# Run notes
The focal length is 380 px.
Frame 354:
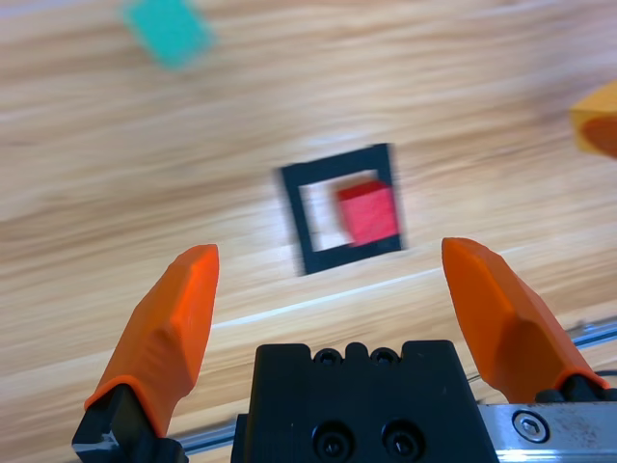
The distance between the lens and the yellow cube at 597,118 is 0.267 m.
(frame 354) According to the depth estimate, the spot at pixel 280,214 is 0.334 m from the camera.
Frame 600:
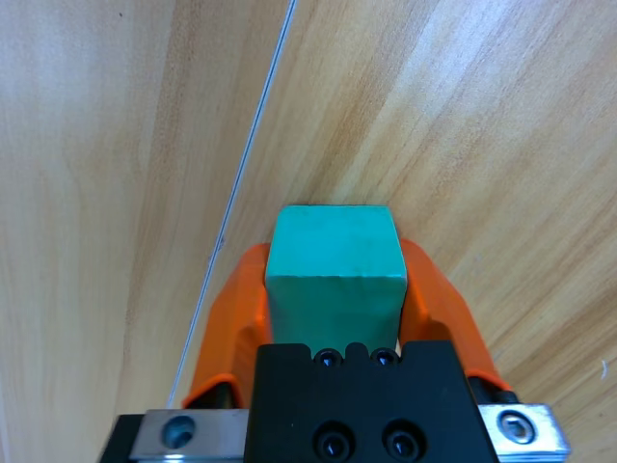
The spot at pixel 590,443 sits 0.212 m from the camera.
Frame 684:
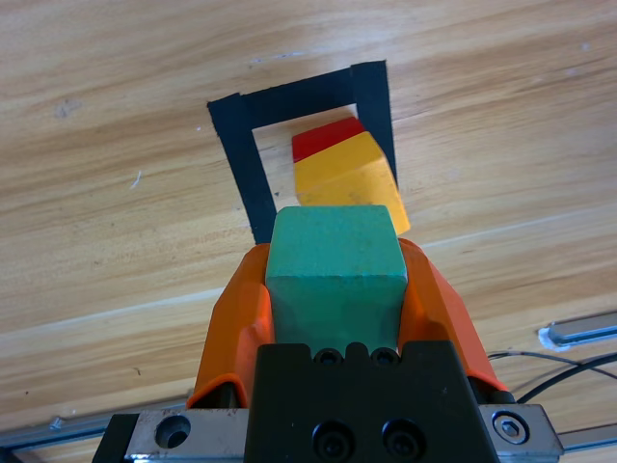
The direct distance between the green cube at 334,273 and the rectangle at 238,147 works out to 0.142 m.
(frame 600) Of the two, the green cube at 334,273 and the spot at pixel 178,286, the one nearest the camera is the green cube at 334,273.
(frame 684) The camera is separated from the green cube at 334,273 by 0.112 m.
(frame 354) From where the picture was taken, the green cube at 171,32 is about 0.246 m away.
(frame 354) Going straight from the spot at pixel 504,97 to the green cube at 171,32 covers 0.272 m.
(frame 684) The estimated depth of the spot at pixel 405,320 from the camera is 0.115 m.
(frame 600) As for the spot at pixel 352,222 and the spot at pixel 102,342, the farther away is the spot at pixel 102,342.
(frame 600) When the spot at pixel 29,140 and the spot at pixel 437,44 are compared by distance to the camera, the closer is the spot at pixel 437,44.
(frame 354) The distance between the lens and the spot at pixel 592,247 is 0.385 m.
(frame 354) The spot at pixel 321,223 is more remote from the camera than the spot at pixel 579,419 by 0.273 m.
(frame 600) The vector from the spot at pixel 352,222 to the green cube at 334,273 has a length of 0.024 m.
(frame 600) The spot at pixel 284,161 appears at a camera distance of 0.131 m.
